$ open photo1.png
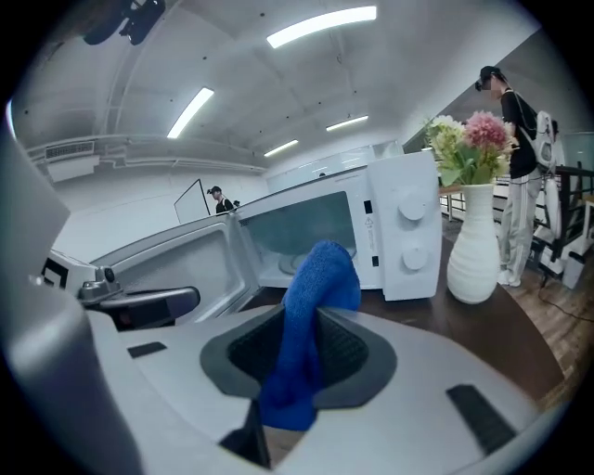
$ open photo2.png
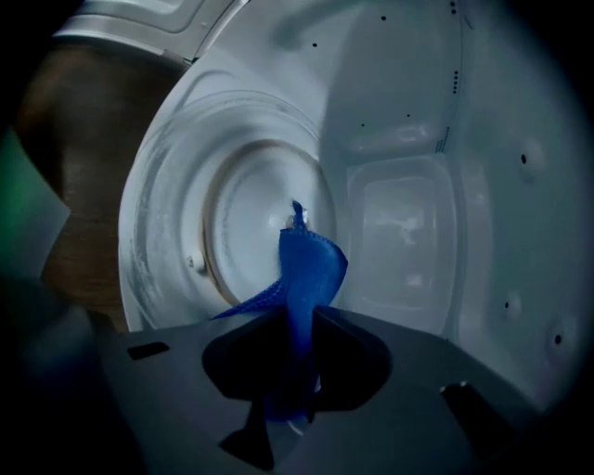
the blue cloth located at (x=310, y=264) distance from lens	11.2 cm
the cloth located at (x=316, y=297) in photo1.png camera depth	10.1 cm
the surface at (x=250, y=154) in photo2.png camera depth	9.2 cm
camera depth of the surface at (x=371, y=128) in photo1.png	381.7 cm
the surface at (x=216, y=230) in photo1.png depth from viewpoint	31.2 cm
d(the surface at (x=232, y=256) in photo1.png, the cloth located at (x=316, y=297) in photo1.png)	30.6 cm
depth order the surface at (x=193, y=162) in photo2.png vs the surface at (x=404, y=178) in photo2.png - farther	The surface at (x=404, y=178) in photo2.png
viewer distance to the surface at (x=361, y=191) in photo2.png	24.0 cm
